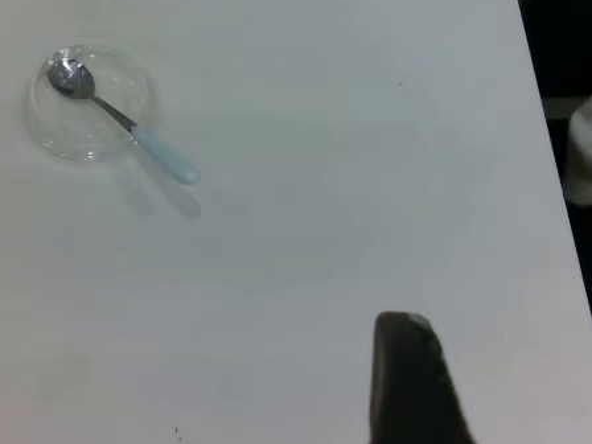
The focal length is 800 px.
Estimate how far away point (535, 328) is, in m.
0.487
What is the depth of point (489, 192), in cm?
53.1
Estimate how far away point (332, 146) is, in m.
0.538
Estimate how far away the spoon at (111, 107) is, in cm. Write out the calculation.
Actual size: about 12.6 cm
Edge pixels: (52, 63), (200, 174)
Size in pixels = sqrt((200 - 52)^2 + (174 - 63)^2) = 185 px
Distance = focal length * actual size / size in pixels = 800 * 12.6 / 185 = 54.5 cm
